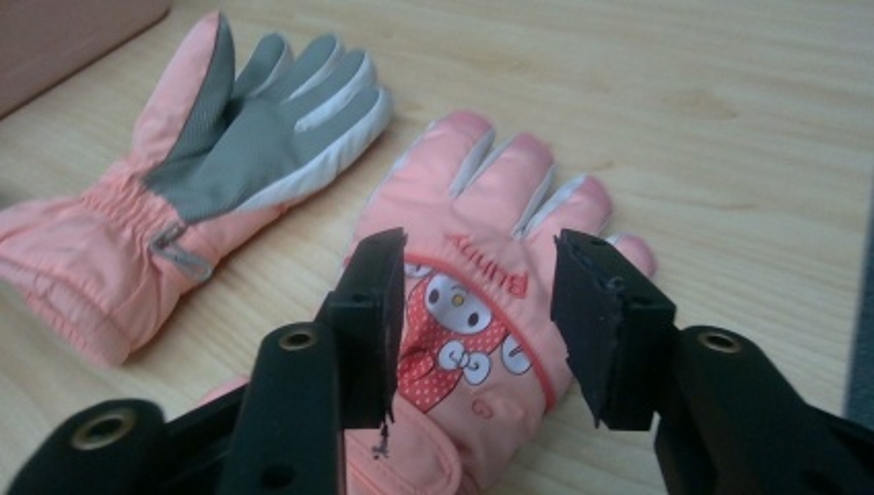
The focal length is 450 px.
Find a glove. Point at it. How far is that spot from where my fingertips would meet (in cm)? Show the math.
Where the fingertips would meet: at (471, 273), depth ~ 11.2 cm
Glove: at (246, 139), depth ~ 22.4 cm
Forward = object depth - fingertip depth = 22.4 - 11.2 = 11.2 cm
Right of the fingertips ~ -10.4 cm
Down from the fingertips ~ -6.1 cm
Total distance = sqrt(forward**2 + right**2 + down**2) = sqrt(11.2**2 + (-10.4)**2 + (-6.1)**2) = 16.5 cm
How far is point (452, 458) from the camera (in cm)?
11.0
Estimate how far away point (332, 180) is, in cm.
24.8
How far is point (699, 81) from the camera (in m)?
0.258
